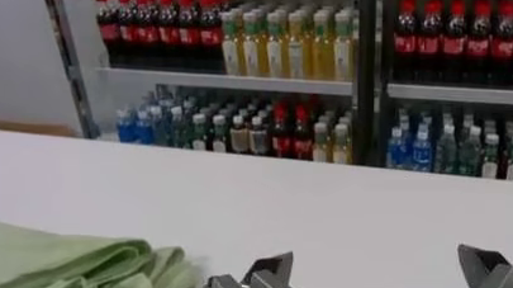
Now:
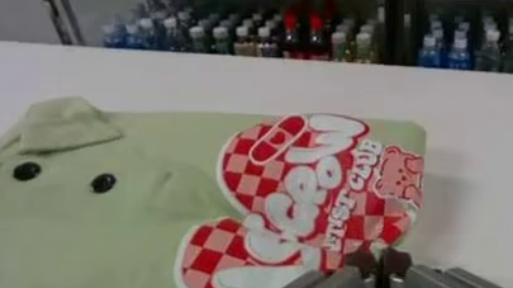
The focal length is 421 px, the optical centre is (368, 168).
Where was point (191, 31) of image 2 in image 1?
[194, 117]
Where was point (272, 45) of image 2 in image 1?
[263, 131]
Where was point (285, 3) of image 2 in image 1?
[276, 97]
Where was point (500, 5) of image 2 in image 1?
[457, 104]
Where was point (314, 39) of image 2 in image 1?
[299, 128]
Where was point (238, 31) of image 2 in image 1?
[235, 119]
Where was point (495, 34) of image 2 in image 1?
[451, 128]
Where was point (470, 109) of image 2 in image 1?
[393, 197]
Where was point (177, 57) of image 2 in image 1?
[191, 153]
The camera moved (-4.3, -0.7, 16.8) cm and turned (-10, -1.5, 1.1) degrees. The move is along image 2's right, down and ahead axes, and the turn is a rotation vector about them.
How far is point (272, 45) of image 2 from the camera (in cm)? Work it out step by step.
Match in image 1: (263, 131)
Lens distortion: small
With the camera's turn undone = (263, 131) rotated by (10, 1.5, -1.1) degrees = (270, 58)
Shift in y = 58 - 45 = 13 px
Pixels from centre = 58 - 168 = -110 px
Depth = (focal length · move down - pixels from centre · move ahead) / shift = (421 · (-0.7) - (-110) · 16.8) / 13 = (-294.7 - (-1848)) / 13 = 1553.3 / 13 = 119.5 cm
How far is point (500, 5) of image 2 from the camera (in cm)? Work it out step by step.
Match in image 1: (457, 104)
Lens distortion: small
With the camera's turn undone = (457, 104) rotated by (10, 1.5, -1.1) degrees = (471, 23)
Shift in x = 471 - 500 = -29 px
Pixels from centre = 471 - 368 = 103 px
Depth = (focal length · move right - pixels from centre · move ahead) / shift = (421 · (-4.3) - 103 · 16.8) / (-29) = (-1810.3 - 1730.4) / (-29) = -3540.7 / (-29) = 122.1 cm
